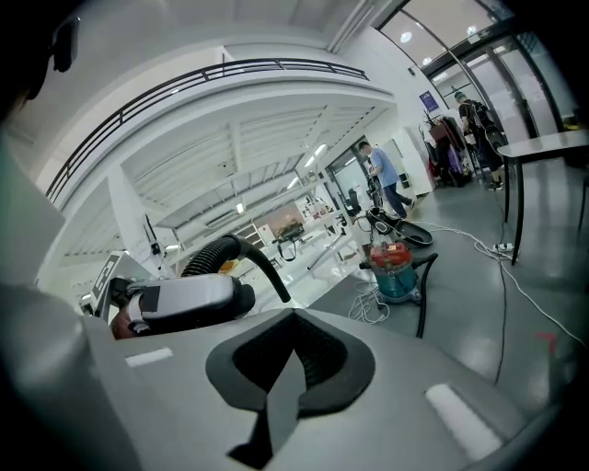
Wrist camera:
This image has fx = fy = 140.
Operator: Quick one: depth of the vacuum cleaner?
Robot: Approx. 2.7 ft
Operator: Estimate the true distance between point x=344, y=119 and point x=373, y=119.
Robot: Approx. 3.4 ft
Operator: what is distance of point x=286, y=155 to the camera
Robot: Approx. 4.9 ft
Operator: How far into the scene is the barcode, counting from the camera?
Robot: Not found
